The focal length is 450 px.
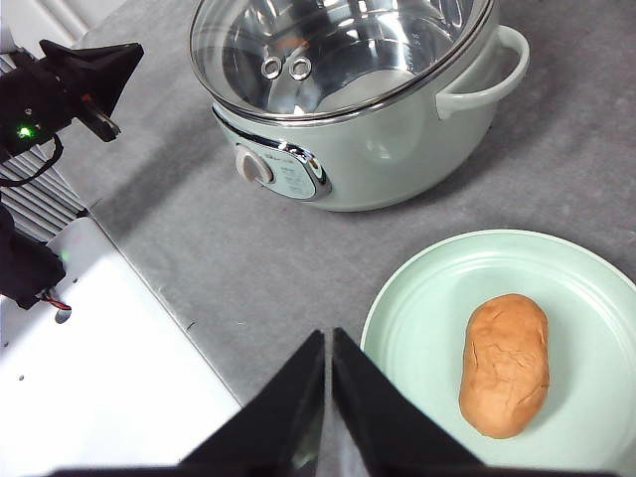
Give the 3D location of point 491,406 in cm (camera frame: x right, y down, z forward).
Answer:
(9.9, 10.3, 27.3)

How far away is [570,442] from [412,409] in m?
0.268

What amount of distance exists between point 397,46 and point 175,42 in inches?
14.05

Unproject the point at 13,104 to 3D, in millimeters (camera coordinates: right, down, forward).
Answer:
(-252, -106, 361)

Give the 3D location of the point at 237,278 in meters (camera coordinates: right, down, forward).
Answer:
(-0.085, 0.039, 0.426)

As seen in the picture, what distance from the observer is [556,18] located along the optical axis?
0.461 metres

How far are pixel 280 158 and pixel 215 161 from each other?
0.185m

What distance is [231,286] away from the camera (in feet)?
1.390

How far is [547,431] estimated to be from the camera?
29.6 cm

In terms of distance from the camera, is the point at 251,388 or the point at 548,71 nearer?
the point at 251,388

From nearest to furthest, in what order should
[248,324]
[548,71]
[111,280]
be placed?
[248,324]
[548,71]
[111,280]

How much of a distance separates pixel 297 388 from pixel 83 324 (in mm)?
435

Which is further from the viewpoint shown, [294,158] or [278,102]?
[278,102]

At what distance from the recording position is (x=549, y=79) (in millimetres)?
428

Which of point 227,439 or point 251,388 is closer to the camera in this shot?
point 227,439

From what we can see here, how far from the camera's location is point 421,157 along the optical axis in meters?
0.348

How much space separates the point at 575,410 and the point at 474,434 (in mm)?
67

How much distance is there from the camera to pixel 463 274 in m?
0.354

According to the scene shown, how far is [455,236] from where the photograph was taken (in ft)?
1.255

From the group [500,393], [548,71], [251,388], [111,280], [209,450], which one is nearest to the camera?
[209,450]

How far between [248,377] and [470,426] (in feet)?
0.581

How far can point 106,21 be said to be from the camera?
730 mm

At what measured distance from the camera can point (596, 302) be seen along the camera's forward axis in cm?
31.8
